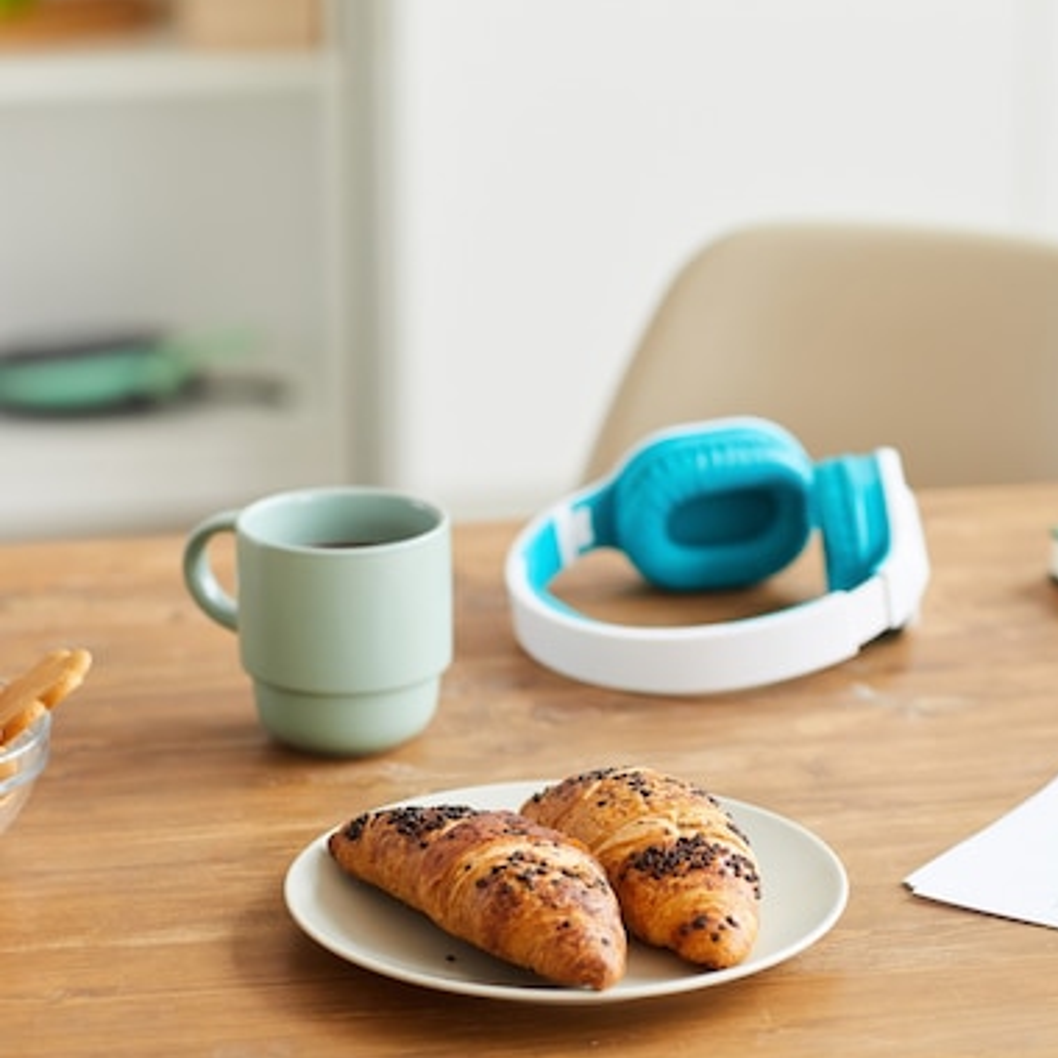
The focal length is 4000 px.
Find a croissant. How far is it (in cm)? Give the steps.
Position in the image: (494, 886)
Edge pixels: (349, 822), (627, 945)
Span in the image = sqrt((627 - 349)^2 + (945 - 822)^2) = 304 px
Real span ≈ 9.9 cm
Distance from the camera = focal length * real span / span in the image = 4000 * 9.9 / 304 = 130.3 cm
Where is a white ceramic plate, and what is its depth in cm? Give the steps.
Position in the image: (485, 975)
Edge pixels: (302, 925), (842, 903)
Span in the image = sqrt((842 - 302)^2 + (925 - 903)^2) = 540 px
Real span ≈ 17.9 cm
Distance from the camera = focal length * real span / span in the image = 4000 * 17.9 / 540 = 132.6 cm
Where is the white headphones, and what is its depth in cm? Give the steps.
Position in the image: (714, 547)
Edge pixels: (513, 591), (920, 530)
Span in the image = sqrt((920 - 513)^2 + (591 - 530)^2) = 412 px
Real span ≈ 16.9 cm
Distance from the camera = focal length * real span / span in the image = 4000 * 16.9 / 412 = 164.1 cm
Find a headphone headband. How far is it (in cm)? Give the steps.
Position in the image: (711, 641)
Edge pixels: (510, 608), (922, 591)
Span in the image = sqrt((922 - 510)^2 + (608 - 591)^2) = 412 px
Real span ≈ 16.2 cm
Distance from the camera = focal length * real span / span in the image = 4000 * 16.2 / 412 = 157.3 cm
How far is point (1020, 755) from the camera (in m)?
1.50
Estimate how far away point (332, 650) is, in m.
1.46
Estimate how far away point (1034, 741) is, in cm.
151.6
